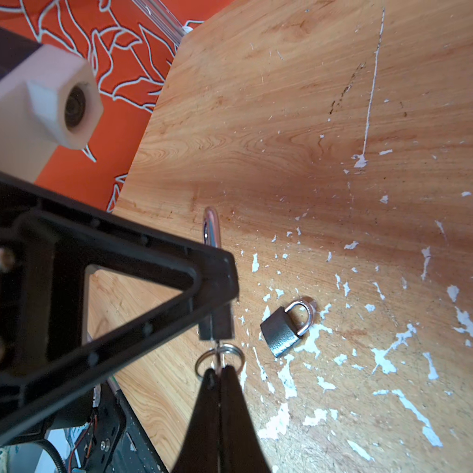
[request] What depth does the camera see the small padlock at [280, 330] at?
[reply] 23.7 cm
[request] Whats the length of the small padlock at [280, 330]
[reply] 5.5 cm
